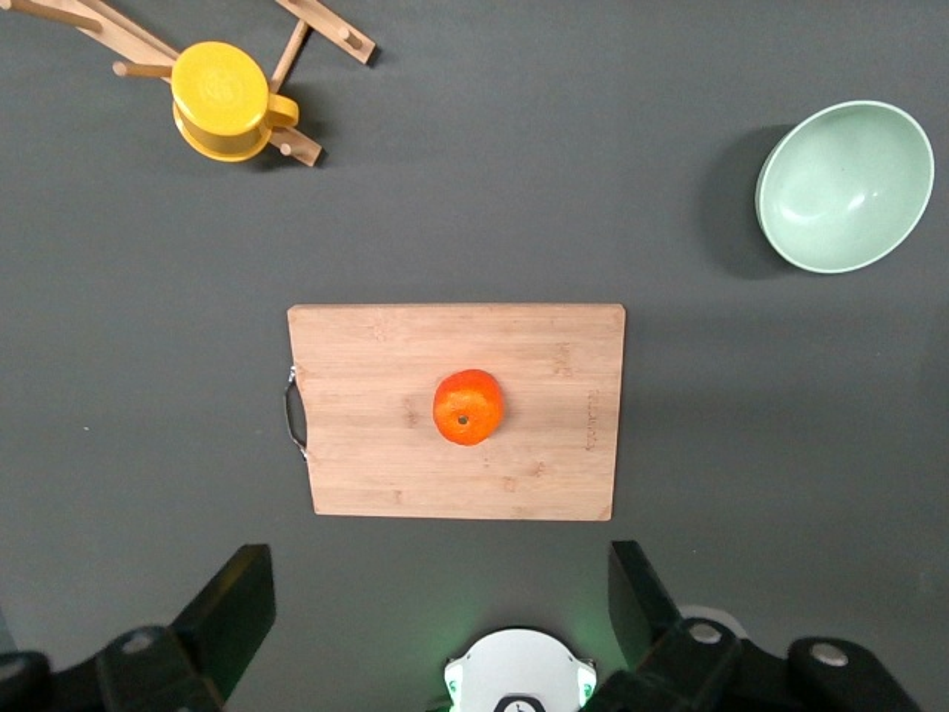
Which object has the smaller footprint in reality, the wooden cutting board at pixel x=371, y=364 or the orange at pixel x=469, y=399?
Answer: the orange
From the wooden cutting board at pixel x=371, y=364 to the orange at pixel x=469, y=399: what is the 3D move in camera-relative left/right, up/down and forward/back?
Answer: right by 10.0 centimetres, down by 3.3 centimetres, back by 5.3 centimetres
